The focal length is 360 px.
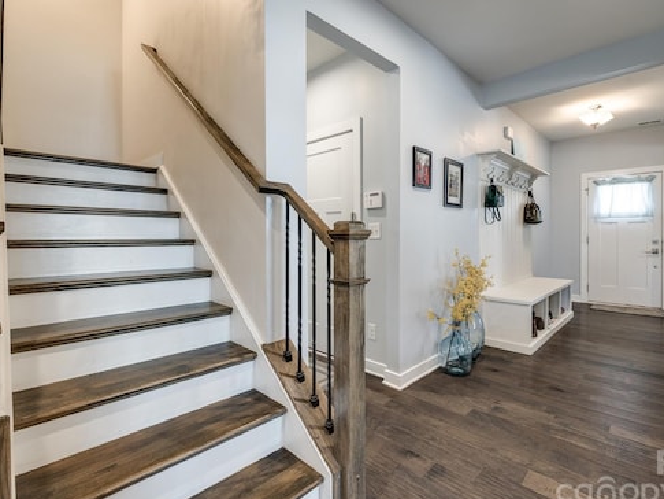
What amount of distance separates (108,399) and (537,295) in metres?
3.39

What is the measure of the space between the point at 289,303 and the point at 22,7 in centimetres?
338

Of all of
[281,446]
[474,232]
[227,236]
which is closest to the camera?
[281,446]

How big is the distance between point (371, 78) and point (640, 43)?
6.69ft

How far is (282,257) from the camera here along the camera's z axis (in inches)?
69.6

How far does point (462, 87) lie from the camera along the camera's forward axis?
3.15 m

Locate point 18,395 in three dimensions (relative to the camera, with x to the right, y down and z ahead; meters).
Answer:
(-1.06, 0.49, 1.34)

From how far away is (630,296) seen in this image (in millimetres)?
4866

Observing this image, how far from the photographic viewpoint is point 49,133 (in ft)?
10.4

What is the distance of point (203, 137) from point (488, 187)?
2663 mm

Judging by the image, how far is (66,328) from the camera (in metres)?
1.55

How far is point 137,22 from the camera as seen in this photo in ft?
10.2

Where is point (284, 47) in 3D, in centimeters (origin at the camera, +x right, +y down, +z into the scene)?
(-23, -100, 178)

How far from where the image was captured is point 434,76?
2.81 meters

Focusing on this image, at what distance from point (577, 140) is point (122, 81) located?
605 centimetres

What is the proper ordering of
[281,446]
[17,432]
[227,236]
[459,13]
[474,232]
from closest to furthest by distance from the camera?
[17,432] < [281,446] < [227,236] < [459,13] < [474,232]

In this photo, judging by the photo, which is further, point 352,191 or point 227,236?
point 352,191

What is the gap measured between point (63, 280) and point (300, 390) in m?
1.17

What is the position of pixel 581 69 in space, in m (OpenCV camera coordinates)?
(2.08, -1.50, 2.80)

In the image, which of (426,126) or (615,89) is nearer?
(426,126)

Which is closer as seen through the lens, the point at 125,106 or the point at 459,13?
the point at 459,13

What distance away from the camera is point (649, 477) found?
60.6 inches

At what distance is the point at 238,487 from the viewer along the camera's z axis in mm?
1355
